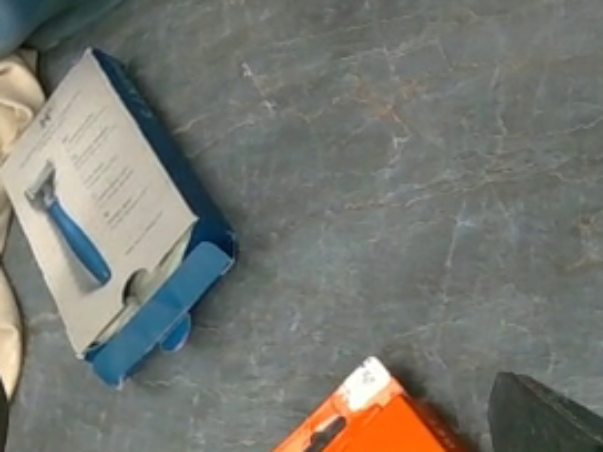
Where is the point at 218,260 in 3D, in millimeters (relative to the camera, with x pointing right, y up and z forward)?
(-45, -19, 471)

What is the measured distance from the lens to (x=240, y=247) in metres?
0.494

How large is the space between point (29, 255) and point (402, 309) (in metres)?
0.316

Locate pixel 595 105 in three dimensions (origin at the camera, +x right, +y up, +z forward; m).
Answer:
(0.129, 0.053, 0.391)

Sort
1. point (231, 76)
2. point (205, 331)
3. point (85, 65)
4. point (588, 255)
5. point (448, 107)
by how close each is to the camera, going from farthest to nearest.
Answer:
point (85, 65) > point (231, 76) > point (205, 331) > point (448, 107) > point (588, 255)

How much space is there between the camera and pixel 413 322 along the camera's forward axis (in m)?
0.412

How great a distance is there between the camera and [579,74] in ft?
1.314

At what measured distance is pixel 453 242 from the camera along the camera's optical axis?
1.355ft

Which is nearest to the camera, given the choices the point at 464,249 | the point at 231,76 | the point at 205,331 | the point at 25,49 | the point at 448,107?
the point at 464,249

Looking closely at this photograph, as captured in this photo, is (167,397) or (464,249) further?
(167,397)

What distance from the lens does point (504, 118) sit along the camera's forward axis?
417 mm

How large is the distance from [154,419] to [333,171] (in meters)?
0.176

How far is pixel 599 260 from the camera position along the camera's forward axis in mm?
368

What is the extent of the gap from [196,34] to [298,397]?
262 millimetres

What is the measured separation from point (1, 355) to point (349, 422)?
0.303 metres

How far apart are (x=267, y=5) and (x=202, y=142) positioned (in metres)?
0.093

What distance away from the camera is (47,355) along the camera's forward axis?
1.870 ft

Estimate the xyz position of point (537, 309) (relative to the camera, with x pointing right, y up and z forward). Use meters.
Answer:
(0.101, -0.036, 0.378)

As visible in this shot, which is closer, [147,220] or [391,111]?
[391,111]

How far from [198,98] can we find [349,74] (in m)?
0.116

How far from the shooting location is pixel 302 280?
18.09 inches

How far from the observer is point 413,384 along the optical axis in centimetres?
40.2
